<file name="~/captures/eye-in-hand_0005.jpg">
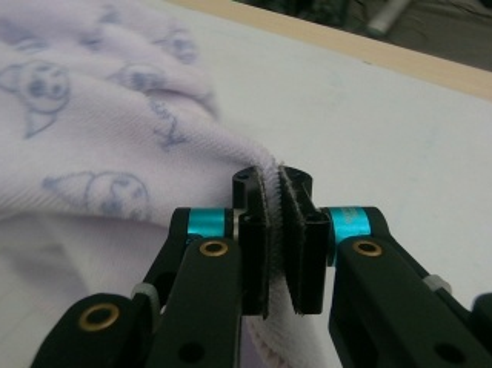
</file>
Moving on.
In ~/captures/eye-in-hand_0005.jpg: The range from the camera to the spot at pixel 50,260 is 18 cm.
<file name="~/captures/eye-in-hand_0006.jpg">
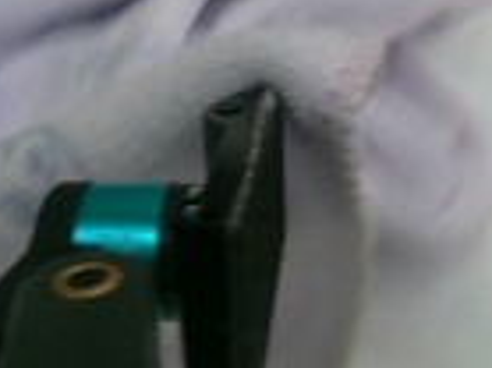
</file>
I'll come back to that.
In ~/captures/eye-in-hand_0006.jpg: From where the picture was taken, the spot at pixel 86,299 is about 7 cm away.
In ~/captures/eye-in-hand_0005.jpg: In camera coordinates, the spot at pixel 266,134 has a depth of 24 cm.
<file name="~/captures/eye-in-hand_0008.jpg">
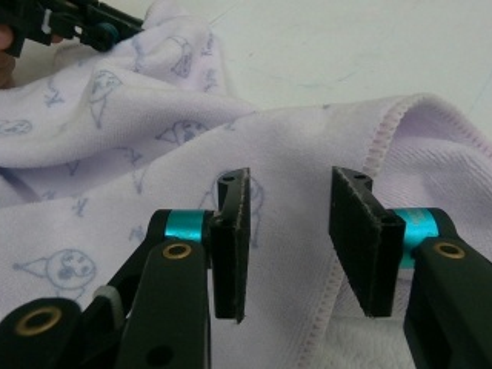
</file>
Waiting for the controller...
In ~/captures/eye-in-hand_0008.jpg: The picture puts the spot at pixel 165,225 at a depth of 8 cm.
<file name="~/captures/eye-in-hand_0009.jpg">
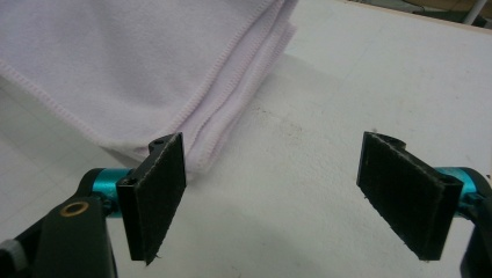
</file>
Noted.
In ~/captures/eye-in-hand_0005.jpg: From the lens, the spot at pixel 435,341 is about 5 cm away.
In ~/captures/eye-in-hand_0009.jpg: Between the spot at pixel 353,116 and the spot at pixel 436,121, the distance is 7 cm.
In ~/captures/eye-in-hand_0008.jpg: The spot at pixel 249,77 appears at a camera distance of 23 cm.
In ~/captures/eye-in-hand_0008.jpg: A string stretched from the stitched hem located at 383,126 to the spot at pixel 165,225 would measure 8 cm.
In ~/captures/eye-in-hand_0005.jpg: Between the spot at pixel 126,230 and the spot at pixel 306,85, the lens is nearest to the spot at pixel 126,230.
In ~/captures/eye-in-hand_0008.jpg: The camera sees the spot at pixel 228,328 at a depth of 13 cm.
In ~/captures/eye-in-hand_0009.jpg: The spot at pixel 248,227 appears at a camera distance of 15 cm.
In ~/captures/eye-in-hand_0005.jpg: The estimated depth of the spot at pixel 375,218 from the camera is 9 cm.
